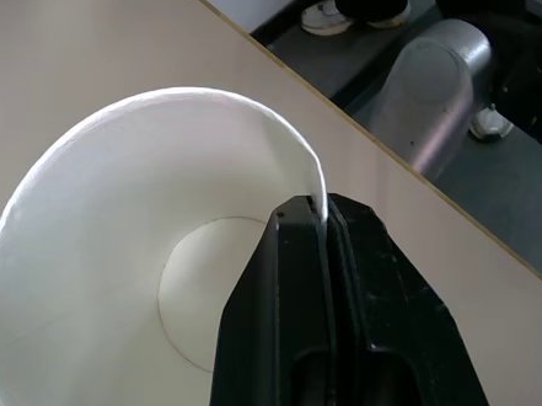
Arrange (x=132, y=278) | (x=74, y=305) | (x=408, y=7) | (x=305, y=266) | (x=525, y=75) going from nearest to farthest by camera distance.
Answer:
(x=305, y=266) < (x=74, y=305) < (x=132, y=278) < (x=525, y=75) < (x=408, y=7)

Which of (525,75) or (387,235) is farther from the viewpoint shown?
(525,75)

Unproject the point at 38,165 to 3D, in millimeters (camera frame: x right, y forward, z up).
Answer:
(-46, 95, 7)

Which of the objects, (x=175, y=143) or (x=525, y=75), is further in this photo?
(x=525, y=75)

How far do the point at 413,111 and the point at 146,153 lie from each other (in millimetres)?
393

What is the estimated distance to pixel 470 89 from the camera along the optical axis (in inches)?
16.71

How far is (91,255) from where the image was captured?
11.4 cm

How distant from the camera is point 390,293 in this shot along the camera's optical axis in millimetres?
66

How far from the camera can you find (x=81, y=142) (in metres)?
0.097

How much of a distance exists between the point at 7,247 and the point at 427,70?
41.7cm

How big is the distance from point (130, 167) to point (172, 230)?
38 millimetres

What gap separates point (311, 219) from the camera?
82 millimetres

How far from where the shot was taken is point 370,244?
74mm

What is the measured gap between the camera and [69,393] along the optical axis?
96mm

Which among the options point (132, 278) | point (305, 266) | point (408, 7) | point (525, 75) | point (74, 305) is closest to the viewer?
point (305, 266)

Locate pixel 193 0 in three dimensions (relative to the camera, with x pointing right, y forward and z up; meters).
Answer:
(-0.060, 0.365, 0.156)

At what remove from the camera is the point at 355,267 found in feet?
0.228

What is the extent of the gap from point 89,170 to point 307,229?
52mm

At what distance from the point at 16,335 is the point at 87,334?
0.074 feet

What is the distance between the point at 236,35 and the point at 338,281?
30.9cm

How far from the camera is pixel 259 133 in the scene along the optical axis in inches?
3.85

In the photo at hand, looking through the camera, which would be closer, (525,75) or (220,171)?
(220,171)

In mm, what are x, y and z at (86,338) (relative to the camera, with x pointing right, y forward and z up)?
(-43, 113, -31)
